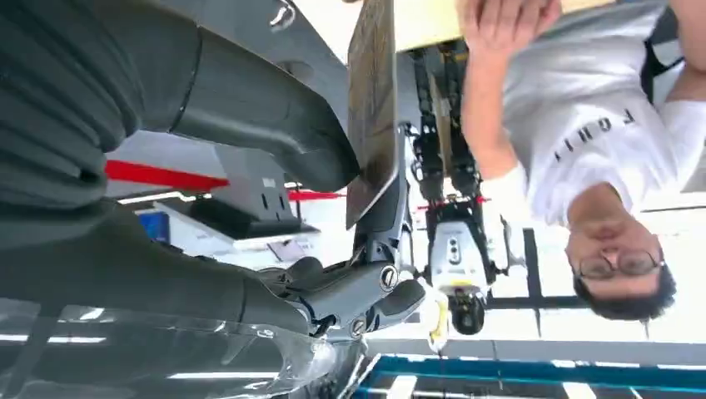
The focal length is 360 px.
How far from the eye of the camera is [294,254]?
2.300m

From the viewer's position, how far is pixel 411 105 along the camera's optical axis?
10.621 feet

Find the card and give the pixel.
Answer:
[371,100]

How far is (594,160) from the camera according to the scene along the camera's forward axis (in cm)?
77.2

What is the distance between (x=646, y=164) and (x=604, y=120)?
0.408 ft

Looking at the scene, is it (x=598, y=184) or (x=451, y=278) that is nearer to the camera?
(x=598, y=184)

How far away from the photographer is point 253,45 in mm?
1230

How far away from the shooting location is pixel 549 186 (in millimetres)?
820

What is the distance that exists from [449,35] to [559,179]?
45.7 centimetres

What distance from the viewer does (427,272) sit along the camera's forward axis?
6.317ft

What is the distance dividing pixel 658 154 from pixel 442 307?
53.36 inches

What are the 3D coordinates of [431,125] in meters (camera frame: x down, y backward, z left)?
(-0.460, -2.146, -0.465)

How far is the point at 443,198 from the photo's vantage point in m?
2.085

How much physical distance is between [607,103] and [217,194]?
3.468ft

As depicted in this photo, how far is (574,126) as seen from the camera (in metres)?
0.795

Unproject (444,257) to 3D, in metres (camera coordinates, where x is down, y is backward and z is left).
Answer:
(0.289, -1.883, -0.473)
